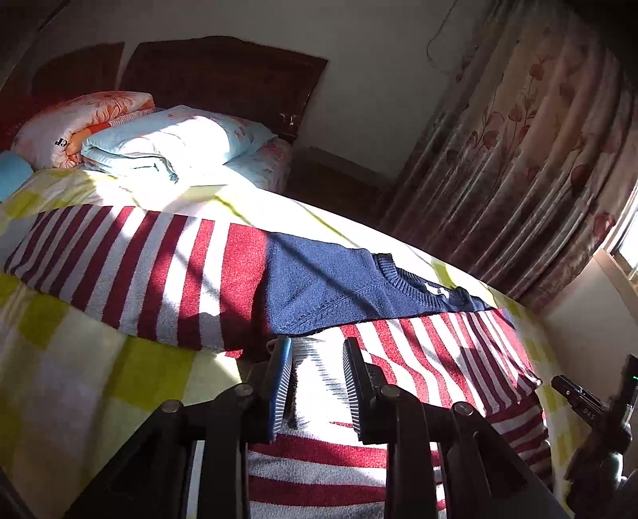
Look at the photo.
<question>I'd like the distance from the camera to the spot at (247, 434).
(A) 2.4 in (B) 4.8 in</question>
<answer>(A)</answer>
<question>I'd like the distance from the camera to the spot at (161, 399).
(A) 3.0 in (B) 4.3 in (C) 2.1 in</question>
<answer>(B)</answer>
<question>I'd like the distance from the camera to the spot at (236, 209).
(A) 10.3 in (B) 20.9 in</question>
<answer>(A)</answer>
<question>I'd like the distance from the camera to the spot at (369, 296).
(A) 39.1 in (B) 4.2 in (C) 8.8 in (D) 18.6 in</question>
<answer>(C)</answer>
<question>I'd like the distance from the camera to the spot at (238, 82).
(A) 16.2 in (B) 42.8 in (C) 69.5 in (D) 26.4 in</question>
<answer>(B)</answer>
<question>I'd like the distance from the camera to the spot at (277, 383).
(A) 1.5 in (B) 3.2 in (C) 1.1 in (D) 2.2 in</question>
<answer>(B)</answer>
